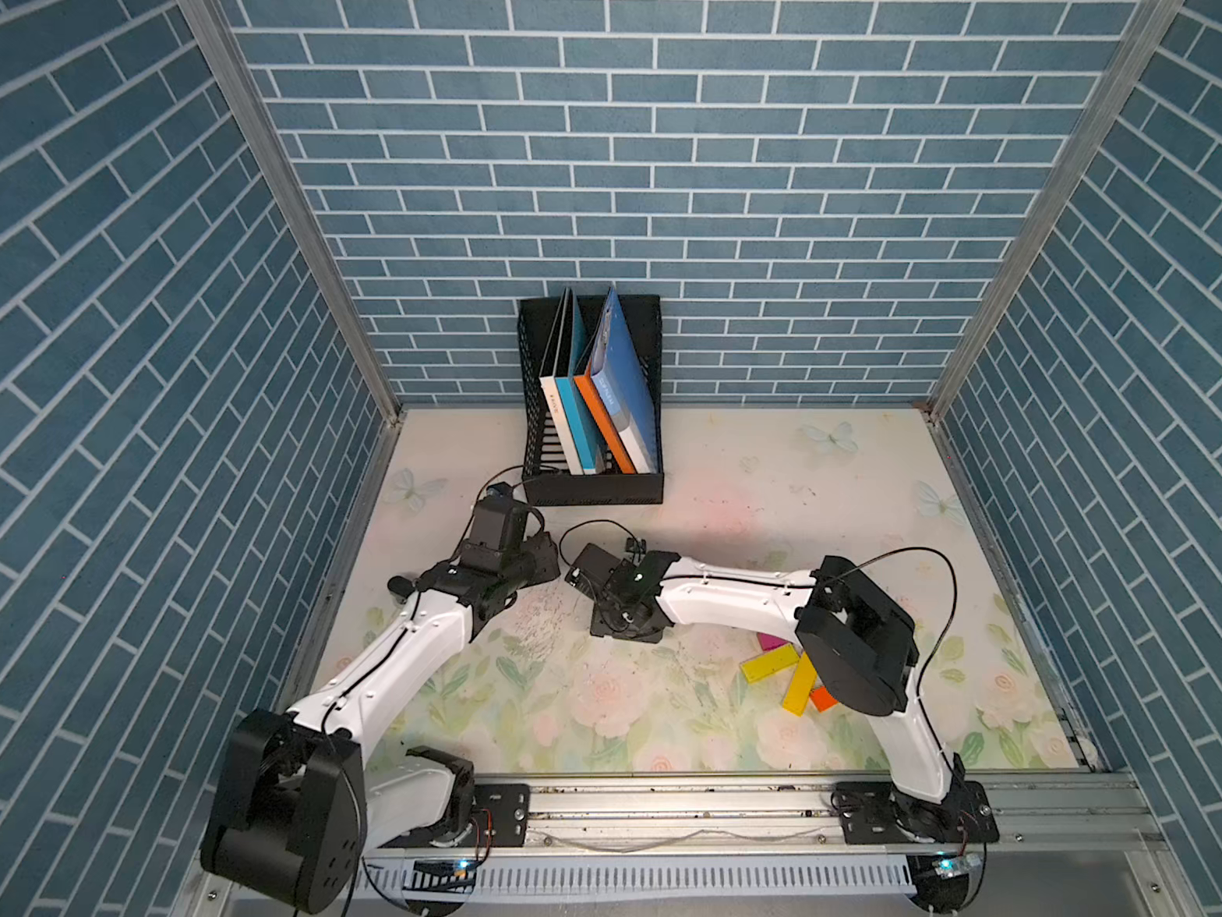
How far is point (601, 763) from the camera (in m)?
0.80
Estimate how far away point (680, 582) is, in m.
0.64
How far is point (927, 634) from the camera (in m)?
0.92
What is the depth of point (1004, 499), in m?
1.06
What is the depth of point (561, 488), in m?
1.03
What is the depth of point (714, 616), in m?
0.61
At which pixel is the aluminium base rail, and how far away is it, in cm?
(733, 812), 76.9 cm
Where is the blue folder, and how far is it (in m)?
(619, 384), 0.903 m
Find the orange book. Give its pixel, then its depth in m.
(625, 467), 1.013 m
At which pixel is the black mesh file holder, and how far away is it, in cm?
(545, 475), 112.4 cm
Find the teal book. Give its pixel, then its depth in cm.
(578, 409), 89.8 cm
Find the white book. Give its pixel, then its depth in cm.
(552, 391), 86.2 cm
